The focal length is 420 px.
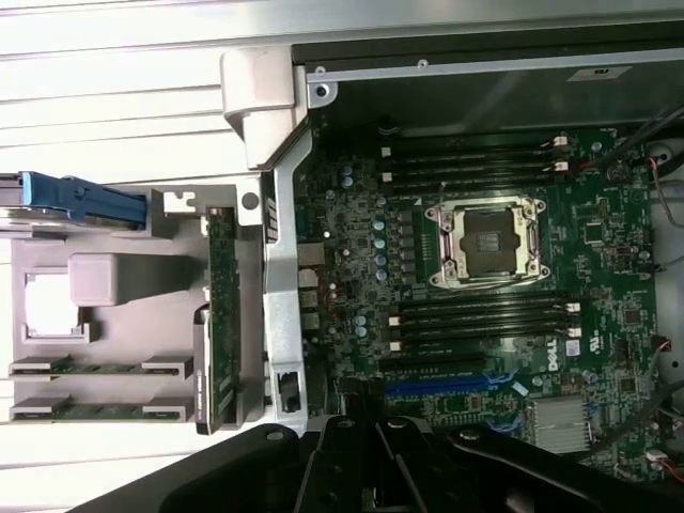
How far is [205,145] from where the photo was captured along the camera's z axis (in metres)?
0.371

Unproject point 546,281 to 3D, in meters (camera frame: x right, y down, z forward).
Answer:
(0.175, 0.017, 0.356)

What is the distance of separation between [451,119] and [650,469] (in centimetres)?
34.6

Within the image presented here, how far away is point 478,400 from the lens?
0.356 meters

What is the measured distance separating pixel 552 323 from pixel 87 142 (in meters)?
0.434

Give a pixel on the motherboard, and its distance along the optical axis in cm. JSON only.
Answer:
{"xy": [364, 257], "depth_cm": 35.4}

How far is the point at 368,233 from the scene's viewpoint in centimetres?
35.3

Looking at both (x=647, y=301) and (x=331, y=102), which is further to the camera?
(x=647, y=301)

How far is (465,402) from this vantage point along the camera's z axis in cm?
35.7

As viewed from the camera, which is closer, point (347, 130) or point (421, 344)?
point (347, 130)

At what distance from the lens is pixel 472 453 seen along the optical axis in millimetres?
94

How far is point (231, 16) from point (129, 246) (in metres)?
0.222

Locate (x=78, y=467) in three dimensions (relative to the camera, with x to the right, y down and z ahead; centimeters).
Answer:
(-23.5, 18.4, 37.2)

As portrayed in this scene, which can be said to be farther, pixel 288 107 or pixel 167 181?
pixel 167 181

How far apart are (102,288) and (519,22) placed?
1.288 ft

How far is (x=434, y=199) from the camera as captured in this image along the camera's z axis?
0.353 m

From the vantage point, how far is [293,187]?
0.729 feet

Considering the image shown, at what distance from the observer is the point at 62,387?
1.190ft
